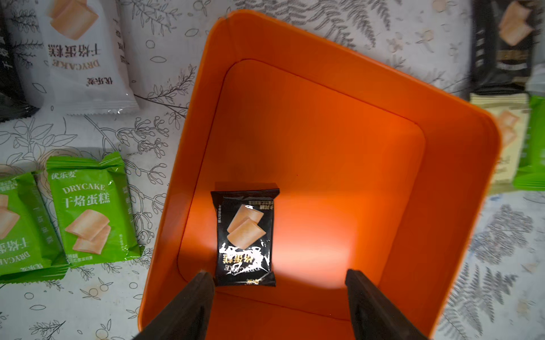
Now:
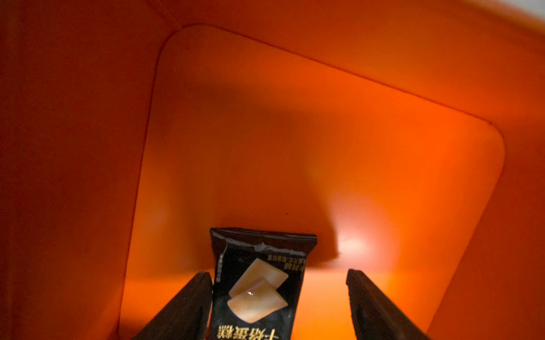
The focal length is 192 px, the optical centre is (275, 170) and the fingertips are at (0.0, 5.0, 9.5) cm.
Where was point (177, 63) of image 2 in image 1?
[234, 81]
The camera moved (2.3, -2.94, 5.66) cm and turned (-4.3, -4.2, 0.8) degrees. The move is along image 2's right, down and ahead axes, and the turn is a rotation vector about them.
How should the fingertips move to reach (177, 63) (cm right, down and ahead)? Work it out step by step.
Same point in image 1: (234, 81)
Lens distortion: small
Without the rotation = (234, 81) rotated by (4.3, 4.2, -0.8) degrees = (246, 65)
Shift in x = 246 - 177 = 69 px
Pixels from centre = 246 - 275 = -29 px
Depth = (focal length × move right - pixels from centre × move ahead) / shift = (192 × 2.3 - (-29) × 5.66) / 69 = (441.6 - (-164.14)) / 69 = 605.74 / 69 = 8.8 cm
Right of the camera ≈ -4.5 cm
Down from the camera ≈ -4.6 cm
From the fingertips = (right, down, depth) - fingertips = (-4.5, -4.6, 8.8) - (0.0, 5.0, 9.5) = (-4.5, -9.6, -0.7) cm
Would closing now pinch that exact spot? no
